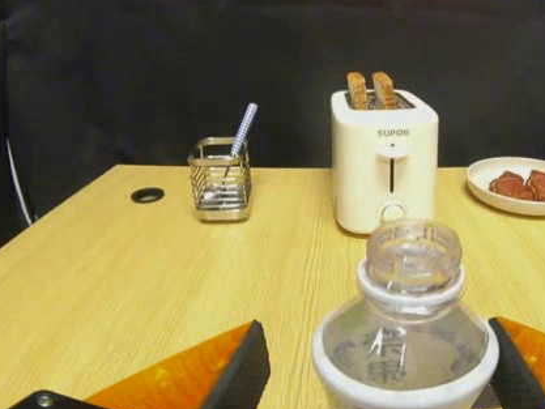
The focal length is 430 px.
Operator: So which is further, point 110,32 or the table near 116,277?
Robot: point 110,32
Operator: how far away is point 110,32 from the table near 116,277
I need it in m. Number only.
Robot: 0.513
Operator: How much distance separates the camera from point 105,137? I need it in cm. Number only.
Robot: 76.9
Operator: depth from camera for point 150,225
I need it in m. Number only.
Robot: 0.516
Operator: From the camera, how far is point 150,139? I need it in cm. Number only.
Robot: 75.6
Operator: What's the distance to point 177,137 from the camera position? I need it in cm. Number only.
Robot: 74.6
